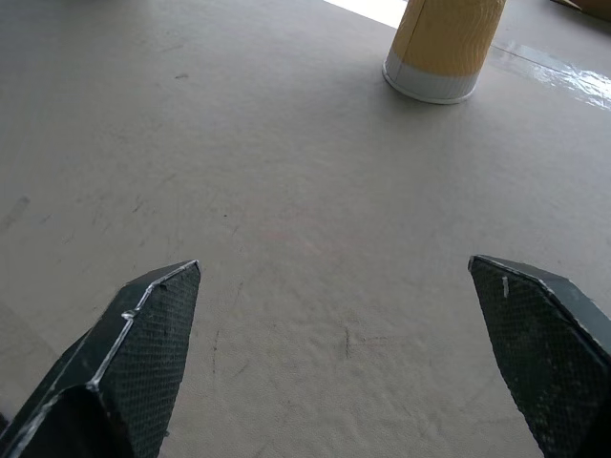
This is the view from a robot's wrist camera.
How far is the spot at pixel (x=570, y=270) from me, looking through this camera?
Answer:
178 millimetres.
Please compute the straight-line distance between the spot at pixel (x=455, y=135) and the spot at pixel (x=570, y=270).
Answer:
101 millimetres.
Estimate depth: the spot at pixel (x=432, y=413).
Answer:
133 millimetres.
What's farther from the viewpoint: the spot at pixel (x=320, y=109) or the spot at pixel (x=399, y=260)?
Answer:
The spot at pixel (x=320, y=109).
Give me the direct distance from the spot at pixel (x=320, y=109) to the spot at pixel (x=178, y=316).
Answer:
184 millimetres.
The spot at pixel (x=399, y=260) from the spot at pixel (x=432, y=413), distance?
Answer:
65 millimetres.
